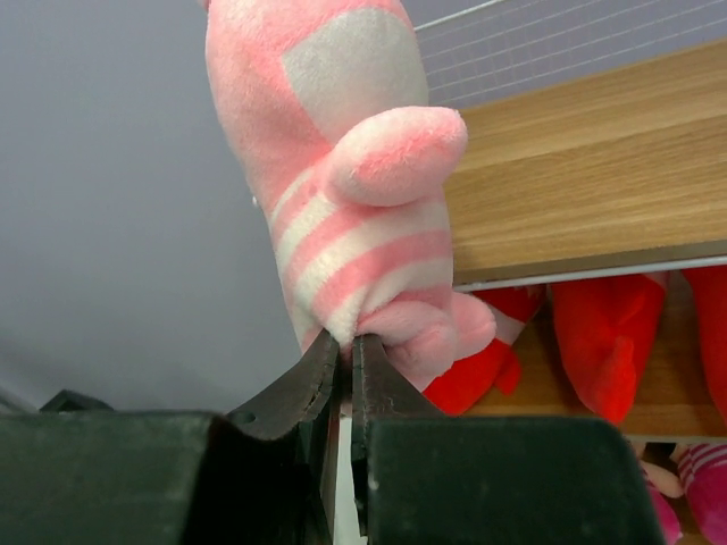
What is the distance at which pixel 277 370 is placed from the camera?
2.205ft

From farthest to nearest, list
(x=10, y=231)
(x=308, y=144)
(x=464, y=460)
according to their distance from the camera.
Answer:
(x=10, y=231), (x=308, y=144), (x=464, y=460)

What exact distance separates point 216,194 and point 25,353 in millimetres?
458

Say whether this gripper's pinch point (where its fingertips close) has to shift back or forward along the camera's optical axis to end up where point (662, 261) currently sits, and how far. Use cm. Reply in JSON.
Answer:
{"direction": "forward", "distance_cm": 4.6}

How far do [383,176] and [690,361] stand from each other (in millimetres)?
300

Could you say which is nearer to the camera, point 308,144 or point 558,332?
point 308,144

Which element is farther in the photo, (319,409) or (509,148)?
(509,148)

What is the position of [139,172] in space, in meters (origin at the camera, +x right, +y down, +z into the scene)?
(-0.241, -0.110, 0.474)

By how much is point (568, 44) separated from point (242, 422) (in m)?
0.356

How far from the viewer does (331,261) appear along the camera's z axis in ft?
0.420

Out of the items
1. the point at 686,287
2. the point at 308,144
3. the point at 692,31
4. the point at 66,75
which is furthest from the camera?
the point at 66,75

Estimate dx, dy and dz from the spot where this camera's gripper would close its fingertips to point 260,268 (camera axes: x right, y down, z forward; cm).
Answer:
(-12.5, -2.8, 40.9)

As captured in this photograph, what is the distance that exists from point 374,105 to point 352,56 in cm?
1.4

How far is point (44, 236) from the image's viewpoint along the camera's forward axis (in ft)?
1.749

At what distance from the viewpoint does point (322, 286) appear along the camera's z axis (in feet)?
0.422

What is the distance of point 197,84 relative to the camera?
16.66 inches

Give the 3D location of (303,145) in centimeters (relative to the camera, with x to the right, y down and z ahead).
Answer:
(-1.8, -3.7, 12.8)

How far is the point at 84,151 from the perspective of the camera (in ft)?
1.509

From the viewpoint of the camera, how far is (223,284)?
1.858 ft

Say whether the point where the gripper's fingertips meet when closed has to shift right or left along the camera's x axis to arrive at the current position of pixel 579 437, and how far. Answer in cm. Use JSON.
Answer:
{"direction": "right", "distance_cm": 2.1}

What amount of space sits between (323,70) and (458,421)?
10.8cm

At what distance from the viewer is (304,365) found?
105 mm

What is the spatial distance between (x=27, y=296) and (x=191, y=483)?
72.6 cm

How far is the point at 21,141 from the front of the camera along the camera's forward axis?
45.7 cm

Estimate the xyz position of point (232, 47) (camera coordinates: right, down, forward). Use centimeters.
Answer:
(-3.6, -6.2, 12.1)

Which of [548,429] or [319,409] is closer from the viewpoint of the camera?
[548,429]

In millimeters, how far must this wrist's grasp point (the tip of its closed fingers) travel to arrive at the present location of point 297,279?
28
